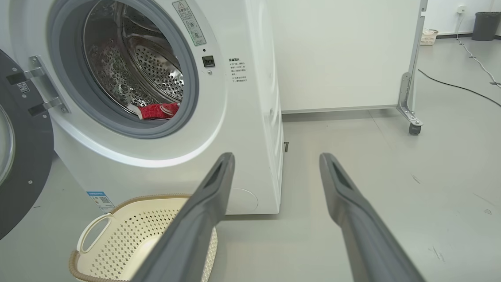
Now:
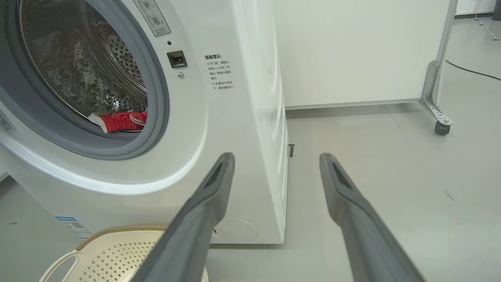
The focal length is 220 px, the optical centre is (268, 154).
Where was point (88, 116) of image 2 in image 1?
[126, 106]
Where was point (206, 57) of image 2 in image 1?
[230, 59]
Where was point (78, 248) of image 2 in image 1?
[111, 212]
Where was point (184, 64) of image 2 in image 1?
[213, 65]
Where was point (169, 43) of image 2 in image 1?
[204, 50]
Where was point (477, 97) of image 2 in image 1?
[449, 105]
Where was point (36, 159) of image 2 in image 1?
[82, 138]
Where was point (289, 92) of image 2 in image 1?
[285, 98]
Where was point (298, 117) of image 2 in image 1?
[293, 121]
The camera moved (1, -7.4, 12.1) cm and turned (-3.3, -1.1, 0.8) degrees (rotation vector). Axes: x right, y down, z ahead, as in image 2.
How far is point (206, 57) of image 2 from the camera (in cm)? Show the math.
Same point in image 1: (230, 59)
Lens distortion: small
Corrected for the turn = (230, 59) rotated by (3.3, 1.1, -0.8) degrees = (232, 44)
Parallax in x = 232 − 206 = 26 px
Pixels from centre = 232 − 268 = -36 px
Depth = (focal length × move right − pixels from centre × move ahead) ÷ parallax = (220 × 1 − (-36) × 12.1) ÷ 26 = (220 − (-435.6)) ÷ 26 = 655.6 ÷ 26 = 25.2 cm
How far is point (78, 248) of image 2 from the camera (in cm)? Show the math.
Same point in image 1: (111, 212)
Lens distortion: too large to triangulate
Depth by eye ≈ 42.9 cm
